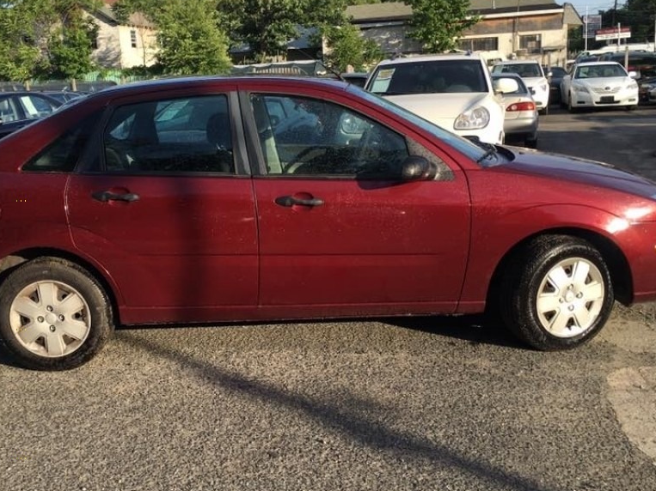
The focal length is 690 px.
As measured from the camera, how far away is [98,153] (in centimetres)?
391

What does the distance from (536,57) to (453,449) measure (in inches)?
1848

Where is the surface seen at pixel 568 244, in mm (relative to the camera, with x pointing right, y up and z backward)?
(1347, 9, -3977)

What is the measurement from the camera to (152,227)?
385cm

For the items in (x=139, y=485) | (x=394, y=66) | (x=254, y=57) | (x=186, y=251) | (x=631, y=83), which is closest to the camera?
(x=139, y=485)

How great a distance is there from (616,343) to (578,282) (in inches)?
21.5

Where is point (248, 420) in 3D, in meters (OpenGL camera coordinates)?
(-0.40, -0.86, -3.42)

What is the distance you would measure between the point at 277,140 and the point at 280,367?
131 centimetres

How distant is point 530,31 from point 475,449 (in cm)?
4732

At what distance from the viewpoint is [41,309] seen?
390cm

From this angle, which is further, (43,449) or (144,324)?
(144,324)

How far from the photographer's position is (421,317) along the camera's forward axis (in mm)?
4710

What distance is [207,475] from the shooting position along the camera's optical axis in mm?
2955

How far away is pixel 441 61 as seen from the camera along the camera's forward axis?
33.4ft

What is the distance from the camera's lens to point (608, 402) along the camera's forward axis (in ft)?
11.7

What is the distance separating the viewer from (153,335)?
14.8 ft

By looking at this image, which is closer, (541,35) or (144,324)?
(144,324)

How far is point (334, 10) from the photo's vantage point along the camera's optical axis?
40.3 metres

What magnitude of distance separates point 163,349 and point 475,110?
5.76m

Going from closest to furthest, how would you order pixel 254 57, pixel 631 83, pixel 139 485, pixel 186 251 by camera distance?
1. pixel 139 485
2. pixel 186 251
3. pixel 631 83
4. pixel 254 57

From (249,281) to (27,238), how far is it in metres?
1.29

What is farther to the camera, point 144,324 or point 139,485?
point 144,324

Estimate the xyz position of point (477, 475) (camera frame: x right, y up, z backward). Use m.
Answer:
(0.62, -0.96, -2.96)
